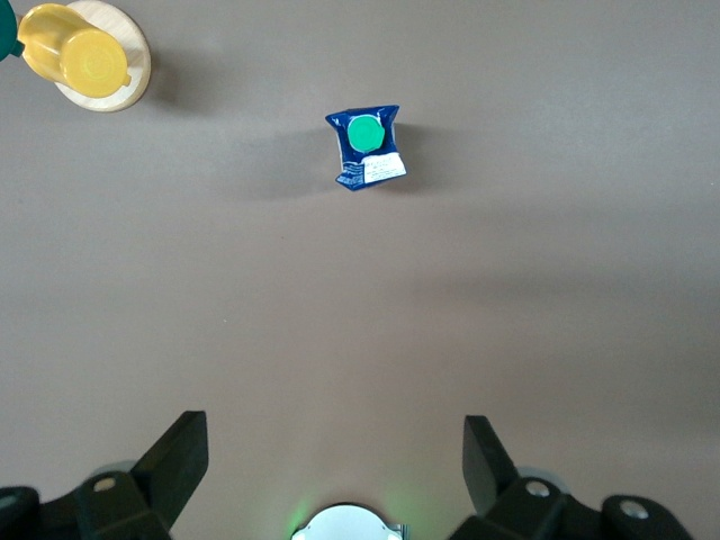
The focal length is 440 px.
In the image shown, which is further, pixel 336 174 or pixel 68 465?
pixel 68 465

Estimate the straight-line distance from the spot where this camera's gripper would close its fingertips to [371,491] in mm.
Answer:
638

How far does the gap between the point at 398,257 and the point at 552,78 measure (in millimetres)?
310

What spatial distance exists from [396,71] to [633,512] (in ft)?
1.87

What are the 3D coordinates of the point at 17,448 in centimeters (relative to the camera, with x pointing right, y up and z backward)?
(-56.8, -28.5, -71.1)

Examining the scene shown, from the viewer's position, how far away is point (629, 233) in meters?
0.61

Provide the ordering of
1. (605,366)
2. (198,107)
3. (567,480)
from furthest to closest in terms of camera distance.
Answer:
(567,480)
(605,366)
(198,107)

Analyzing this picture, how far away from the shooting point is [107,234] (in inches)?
24.51

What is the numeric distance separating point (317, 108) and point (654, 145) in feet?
1.50

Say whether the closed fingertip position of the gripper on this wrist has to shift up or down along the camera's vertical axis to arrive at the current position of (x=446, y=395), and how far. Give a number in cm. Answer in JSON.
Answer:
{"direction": "down", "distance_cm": 12.7}

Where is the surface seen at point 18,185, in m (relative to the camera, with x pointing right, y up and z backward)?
(-0.483, 0.126, -0.606)

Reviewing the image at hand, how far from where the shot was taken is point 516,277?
24.92 inches

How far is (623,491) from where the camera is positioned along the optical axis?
72.1 centimetres

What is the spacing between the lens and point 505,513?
0.09m

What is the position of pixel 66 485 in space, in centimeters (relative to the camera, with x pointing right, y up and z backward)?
(-50.0, -35.5, -72.8)

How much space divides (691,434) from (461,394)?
1.244ft

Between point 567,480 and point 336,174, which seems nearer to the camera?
point 336,174

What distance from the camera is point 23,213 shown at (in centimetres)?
61.5

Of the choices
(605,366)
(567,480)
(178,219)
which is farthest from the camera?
(567,480)

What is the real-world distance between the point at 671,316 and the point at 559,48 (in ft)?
1.37

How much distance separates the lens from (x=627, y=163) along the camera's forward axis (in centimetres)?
59.1

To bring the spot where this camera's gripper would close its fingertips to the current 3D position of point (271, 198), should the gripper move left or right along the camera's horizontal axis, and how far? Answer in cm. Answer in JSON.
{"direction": "left", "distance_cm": 11.8}

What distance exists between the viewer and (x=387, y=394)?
0.68 metres

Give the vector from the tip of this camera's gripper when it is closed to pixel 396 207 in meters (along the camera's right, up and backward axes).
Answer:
(0.056, 0.156, -0.446)

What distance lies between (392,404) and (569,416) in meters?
0.28

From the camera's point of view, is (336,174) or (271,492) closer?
(336,174)

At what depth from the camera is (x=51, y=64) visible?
427 mm
